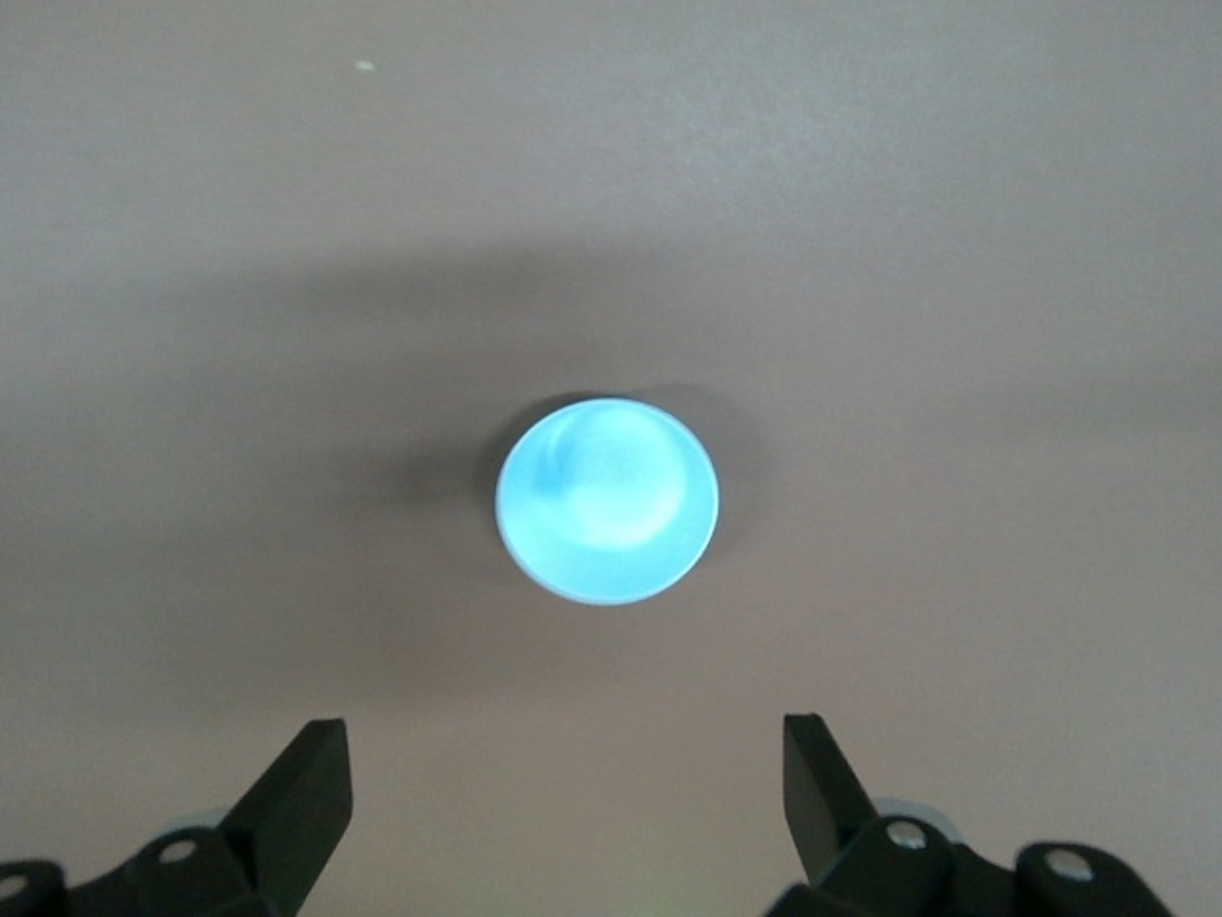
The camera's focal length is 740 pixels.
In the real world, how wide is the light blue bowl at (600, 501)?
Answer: about 12.6 centimetres
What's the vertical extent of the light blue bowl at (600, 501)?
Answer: about 3.4 centimetres
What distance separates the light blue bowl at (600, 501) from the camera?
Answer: about 44.3 centimetres
